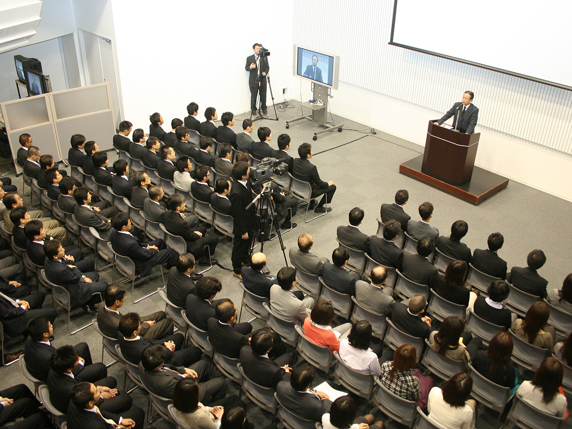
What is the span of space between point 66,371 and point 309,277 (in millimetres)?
2529

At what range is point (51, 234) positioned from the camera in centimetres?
613

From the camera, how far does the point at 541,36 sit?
24.8ft

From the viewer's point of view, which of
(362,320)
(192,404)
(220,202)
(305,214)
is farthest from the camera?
(305,214)

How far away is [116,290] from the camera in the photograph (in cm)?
440

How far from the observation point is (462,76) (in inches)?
351

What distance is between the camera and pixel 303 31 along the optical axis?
1168cm

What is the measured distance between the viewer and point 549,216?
25.0 feet

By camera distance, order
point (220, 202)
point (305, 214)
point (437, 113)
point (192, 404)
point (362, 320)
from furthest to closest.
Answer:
point (437, 113)
point (305, 214)
point (220, 202)
point (362, 320)
point (192, 404)

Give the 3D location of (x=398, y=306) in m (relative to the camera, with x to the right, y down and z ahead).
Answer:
(1.03, 0.84, 4.40)

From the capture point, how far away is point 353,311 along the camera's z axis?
4946 millimetres

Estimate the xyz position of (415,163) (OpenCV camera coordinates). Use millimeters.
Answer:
(2426, -953, 8989)

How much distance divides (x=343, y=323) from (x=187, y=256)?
5.95 feet

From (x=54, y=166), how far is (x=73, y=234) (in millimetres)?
1031

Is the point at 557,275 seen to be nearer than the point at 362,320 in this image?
No

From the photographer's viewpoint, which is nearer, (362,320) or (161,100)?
(362,320)

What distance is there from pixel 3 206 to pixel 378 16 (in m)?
7.85

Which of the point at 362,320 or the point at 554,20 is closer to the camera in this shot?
the point at 362,320

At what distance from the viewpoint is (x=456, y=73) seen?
8.99 m

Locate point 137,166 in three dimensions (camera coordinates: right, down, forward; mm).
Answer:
(-2413, -777, 7844)

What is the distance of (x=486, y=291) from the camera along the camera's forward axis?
5.35m

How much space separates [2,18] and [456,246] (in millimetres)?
6911

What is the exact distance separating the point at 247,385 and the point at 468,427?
1773 mm
